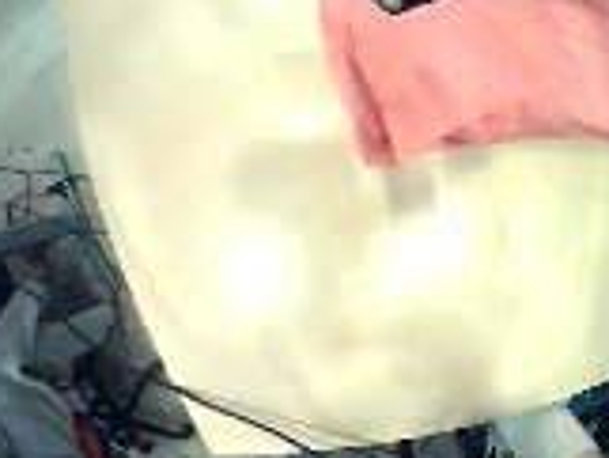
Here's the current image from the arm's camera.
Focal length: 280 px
I'd like the distance from the camera to pixel <247, 263>. Measure in cm. Format: JSON
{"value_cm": 22.9}
Distance from pixel <194, 433> to pixel <353, 433>, in cm? Format: JSON
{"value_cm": 138.6}
Relative to the camera, is pixel <81, 274> farther off than pixel <251, 153>? Format: JSON
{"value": true}
Say the depth of pixel <353, 433>. Measure in cm. Format: JSON
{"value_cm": 24.3}
Which is at a greater distance from the camera, pixel <194, 433> or pixel <436, 232>? Format: JSON
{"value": "pixel <194, 433>"}
